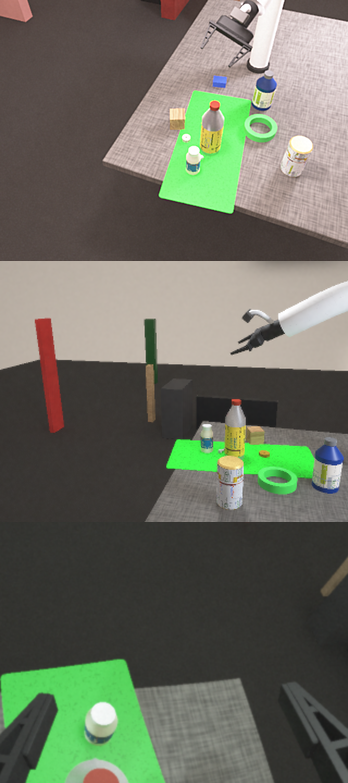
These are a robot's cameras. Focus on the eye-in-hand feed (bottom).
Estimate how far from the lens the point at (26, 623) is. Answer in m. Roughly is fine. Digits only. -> 1.2
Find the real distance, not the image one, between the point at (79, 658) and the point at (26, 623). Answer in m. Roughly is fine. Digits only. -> 0.3
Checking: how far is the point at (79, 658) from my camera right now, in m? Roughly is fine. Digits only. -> 1.2
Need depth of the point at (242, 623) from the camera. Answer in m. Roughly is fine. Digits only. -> 1.5
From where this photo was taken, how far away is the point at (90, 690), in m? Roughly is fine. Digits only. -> 0.5
